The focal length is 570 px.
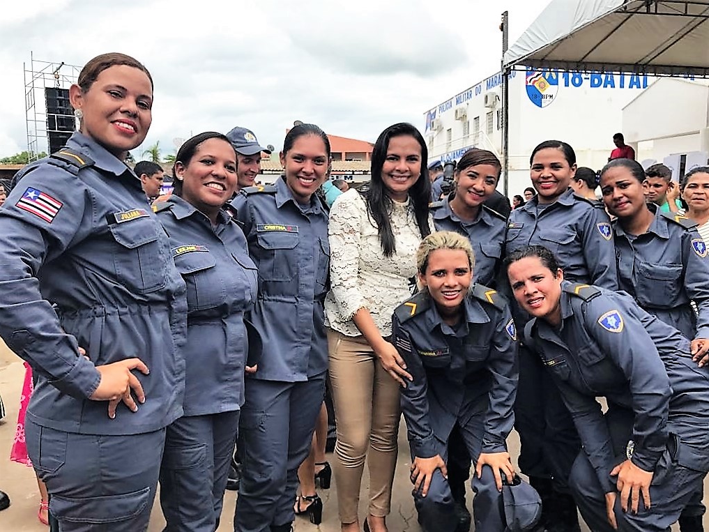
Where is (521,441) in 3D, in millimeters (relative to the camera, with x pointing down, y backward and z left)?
(921, -2996, -874)

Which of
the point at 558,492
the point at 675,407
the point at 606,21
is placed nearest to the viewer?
the point at 675,407

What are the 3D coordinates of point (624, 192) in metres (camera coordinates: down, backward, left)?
(-0.37, -2.87, -1.36)

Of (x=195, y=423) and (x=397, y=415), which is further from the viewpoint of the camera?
(x=397, y=415)

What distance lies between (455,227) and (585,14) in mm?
5179

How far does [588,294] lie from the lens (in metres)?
2.37

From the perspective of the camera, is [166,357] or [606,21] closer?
[166,357]

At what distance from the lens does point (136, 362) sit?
159cm

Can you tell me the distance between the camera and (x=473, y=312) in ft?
8.29

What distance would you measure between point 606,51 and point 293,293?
8865 millimetres

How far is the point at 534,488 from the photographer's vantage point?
9.25ft

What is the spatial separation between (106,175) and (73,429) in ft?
2.31

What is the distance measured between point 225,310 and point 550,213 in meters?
1.82

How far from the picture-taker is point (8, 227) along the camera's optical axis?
1358 millimetres

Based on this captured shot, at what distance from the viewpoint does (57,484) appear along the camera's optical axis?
5.02ft

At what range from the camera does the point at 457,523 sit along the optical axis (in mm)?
2809

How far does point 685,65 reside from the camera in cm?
1052

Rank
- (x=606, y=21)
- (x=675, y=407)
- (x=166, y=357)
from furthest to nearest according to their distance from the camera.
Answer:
(x=606, y=21)
(x=675, y=407)
(x=166, y=357)

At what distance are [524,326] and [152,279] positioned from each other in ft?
6.25

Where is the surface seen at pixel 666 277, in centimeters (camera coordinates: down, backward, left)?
(6, -281, -153)

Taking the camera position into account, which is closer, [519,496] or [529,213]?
[519,496]

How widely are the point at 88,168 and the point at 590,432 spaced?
220cm

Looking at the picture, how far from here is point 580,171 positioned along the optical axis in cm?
480
